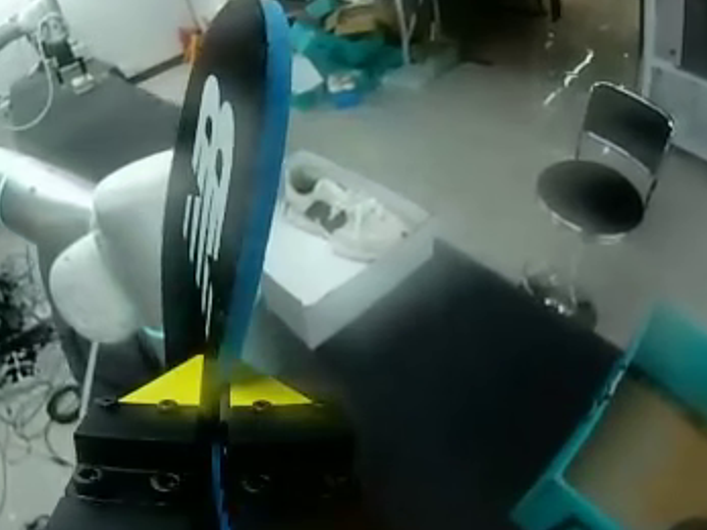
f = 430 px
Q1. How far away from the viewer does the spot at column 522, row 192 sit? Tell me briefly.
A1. Approximately 7.0 feet.

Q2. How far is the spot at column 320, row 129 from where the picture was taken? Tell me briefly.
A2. Looks like 9.5 feet.

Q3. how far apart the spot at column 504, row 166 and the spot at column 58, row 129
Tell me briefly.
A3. About 7.7 feet apart.

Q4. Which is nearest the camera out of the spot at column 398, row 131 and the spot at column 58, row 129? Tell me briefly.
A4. The spot at column 58, row 129.

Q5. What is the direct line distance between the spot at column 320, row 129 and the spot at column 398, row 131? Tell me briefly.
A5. 1.8 feet or so.

